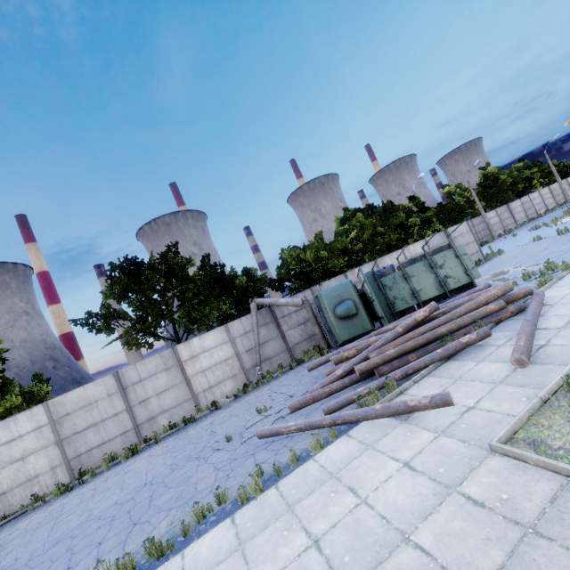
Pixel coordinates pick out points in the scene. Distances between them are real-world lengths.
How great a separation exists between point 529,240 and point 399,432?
2765 centimetres

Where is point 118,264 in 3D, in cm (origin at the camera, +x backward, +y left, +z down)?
(-1642, 957, -115)

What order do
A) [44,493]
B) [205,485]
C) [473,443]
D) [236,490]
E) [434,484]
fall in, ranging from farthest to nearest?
[44,493]
[205,485]
[236,490]
[473,443]
[434,484]

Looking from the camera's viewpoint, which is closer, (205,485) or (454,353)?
(205,485)

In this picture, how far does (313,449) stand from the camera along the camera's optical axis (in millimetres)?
6684

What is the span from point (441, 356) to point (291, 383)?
6.86 m

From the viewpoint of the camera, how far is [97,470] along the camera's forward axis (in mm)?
12281

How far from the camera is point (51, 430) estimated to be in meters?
12.7

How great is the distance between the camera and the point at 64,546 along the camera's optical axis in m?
7.45

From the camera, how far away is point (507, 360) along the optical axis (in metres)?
7.11

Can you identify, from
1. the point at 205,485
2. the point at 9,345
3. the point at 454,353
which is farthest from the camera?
the point at 9,345

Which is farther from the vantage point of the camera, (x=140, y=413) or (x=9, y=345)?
(x=9, y=345)

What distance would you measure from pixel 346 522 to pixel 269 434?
424 cm

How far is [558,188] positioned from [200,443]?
6464 cm

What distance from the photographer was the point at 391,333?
10086mm

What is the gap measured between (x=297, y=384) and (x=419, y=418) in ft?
22.6

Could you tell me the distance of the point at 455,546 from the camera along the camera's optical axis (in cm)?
345

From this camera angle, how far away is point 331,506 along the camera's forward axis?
4902 millimetres

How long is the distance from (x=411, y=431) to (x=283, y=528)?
10.1ft

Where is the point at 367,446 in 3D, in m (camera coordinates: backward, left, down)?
(-6.11, -1.76, 3.46)

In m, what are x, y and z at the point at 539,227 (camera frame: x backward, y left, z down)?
(-30.11, -26.86, -6.07)

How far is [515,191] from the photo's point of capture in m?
44.0
